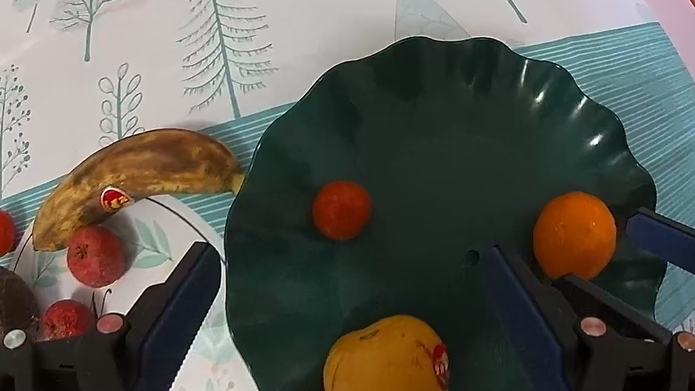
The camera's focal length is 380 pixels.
The 3D distance between the red sticker located at (441, 365) and the small red tomato located at (342, 209) comes to 81 millimeters.
In reality, the small red tomato is 28 millimeters wide.
The Euclidean distance from the browned banana located at (137, 177) to the dark green plate located at (472, 101) measures 186 millimeters.
The photo places the dark green plate at a depth of 203 millimeters.
Between the browned banana and the red sticker, the greater distance from the camera belongs to the browned banana.
The photo places the small red tomato at a depth of 166 millimeters.
